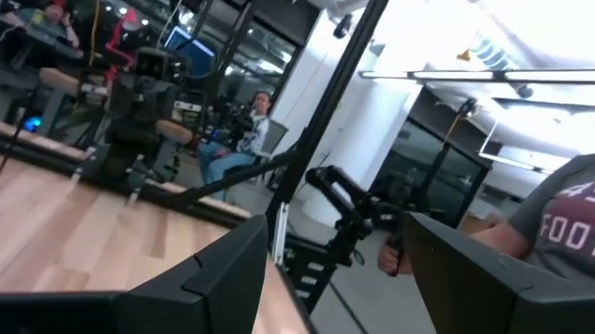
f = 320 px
Find the real distance, not the image one, between the spot at (x=27, y=71) and the spot at (x=64, y=23).
roughly 1.8 ft
which one is more distant the spot at (x=384, y=77) or the spot at (x=503, y=287)
the spot at (x=384, y=77)
Estimate the distance from the camera to the spot at (x=578, y=147).
roughly 13.2 ft
Depth reading at the spot at (x=254, y=118)?
roughly 8.4 ft
How far off is the spot at (x=452, y=153) from whoever took this picture?
roughly 15.4 ft
camera to the spot at (x=27, y=71) distance pls
roughly 9.3 ft
In this picture, how far from the camera is the spot at (x=64, y=23)?
roughly 8.9 ft
